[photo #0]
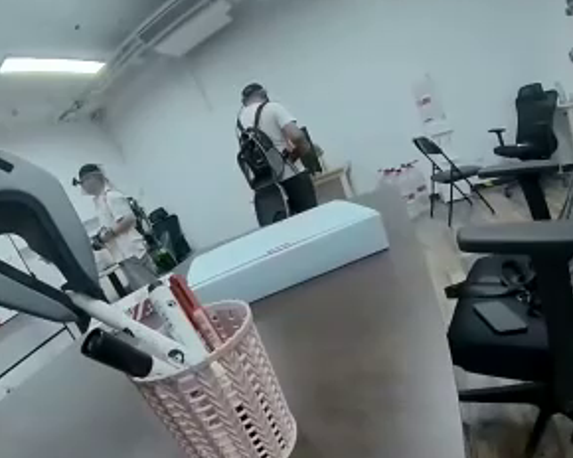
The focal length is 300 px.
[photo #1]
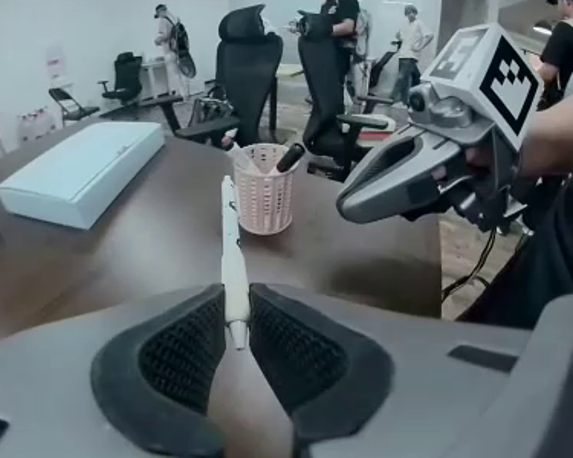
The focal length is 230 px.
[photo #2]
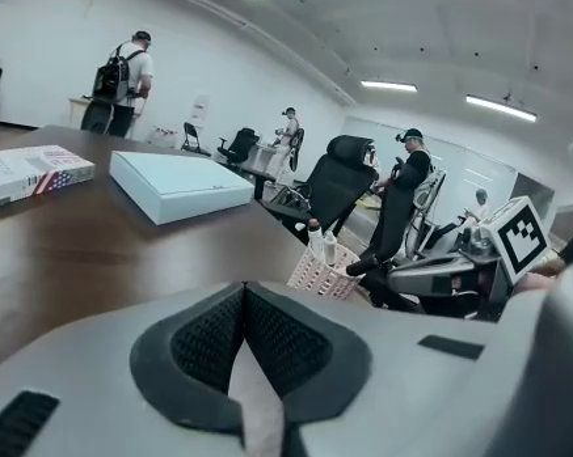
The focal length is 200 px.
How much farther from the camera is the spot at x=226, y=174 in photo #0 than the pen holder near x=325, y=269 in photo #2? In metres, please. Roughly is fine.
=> 3.9 m
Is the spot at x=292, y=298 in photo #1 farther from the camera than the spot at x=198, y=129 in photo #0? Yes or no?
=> no
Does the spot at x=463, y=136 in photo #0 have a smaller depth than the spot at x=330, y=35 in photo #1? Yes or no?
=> no
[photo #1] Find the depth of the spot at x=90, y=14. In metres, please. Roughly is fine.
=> 1.5 m
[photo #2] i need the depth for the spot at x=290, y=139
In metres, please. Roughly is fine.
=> 3.6 m
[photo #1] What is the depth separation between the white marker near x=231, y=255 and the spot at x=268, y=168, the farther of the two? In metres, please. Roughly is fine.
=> 0.2 m
